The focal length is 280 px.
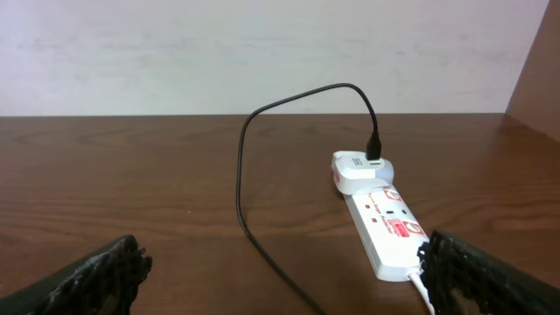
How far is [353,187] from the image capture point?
13.42 inches

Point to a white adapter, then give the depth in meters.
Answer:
(359, 171), 0.337 meters

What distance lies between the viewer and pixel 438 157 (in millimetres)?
459

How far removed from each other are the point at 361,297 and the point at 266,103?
0.445m

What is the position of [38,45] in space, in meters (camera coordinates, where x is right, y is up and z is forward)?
(-0.449, 0.208, 0.528)

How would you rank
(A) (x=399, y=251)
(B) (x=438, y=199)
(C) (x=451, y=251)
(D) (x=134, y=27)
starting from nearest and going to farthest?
1. (C) (x=451, y=251)
2. (A) (x=399, y=251)
3. (B) (x=438, y=199)
4. (D) (x=134, y=27)

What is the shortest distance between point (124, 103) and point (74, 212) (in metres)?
0.314

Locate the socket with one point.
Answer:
(385, 222)

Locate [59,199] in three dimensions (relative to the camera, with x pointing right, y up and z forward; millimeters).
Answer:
(-286, -57, 368)

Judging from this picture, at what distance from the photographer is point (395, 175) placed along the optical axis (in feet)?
1.363

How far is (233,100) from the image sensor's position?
1.986 ft

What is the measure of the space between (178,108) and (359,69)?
388mm

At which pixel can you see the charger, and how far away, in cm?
[239,176], 40.6 cm

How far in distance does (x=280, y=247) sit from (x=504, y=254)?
235 millimetres

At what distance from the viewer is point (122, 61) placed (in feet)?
1.810

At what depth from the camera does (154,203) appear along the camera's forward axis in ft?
1.181

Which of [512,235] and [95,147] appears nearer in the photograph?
[512,235]

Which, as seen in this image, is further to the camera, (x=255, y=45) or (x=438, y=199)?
(x=255, y=45)

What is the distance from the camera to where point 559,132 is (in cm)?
51.2

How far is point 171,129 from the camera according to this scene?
540 mm
